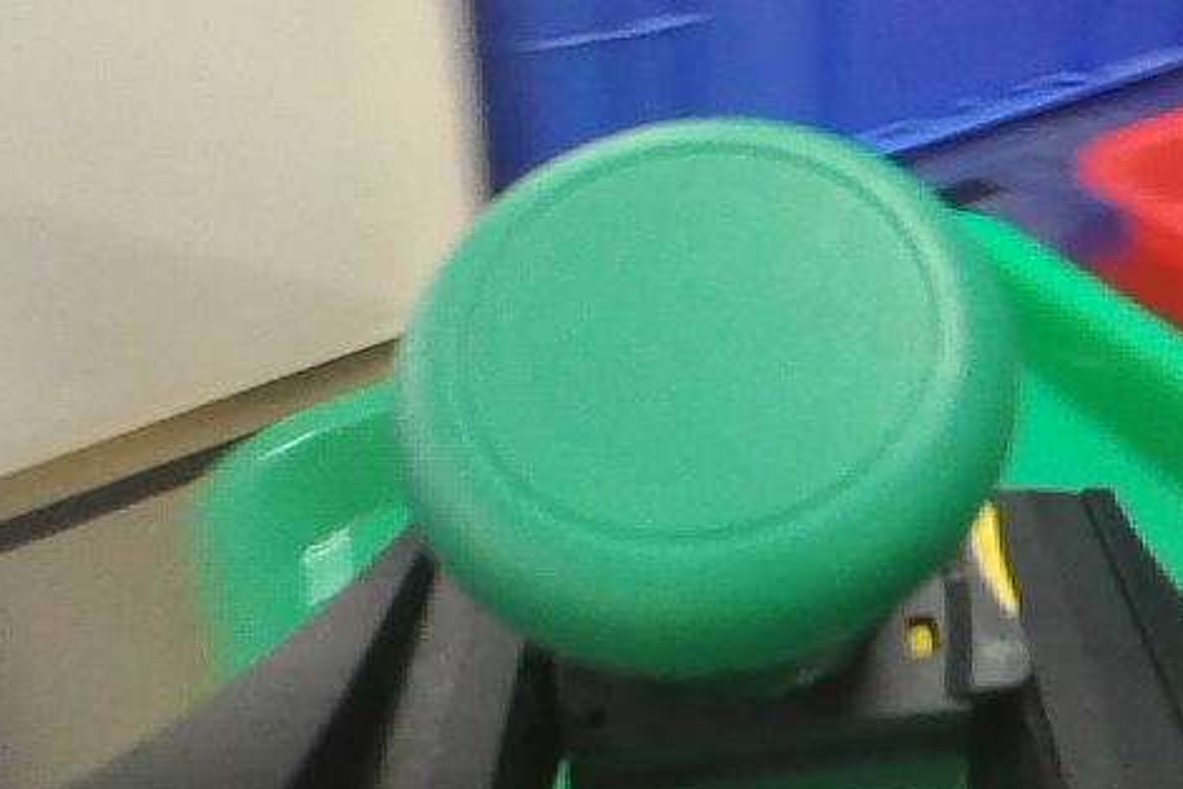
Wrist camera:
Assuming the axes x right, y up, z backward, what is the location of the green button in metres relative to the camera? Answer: (-0.003, -0.007, -0.071)
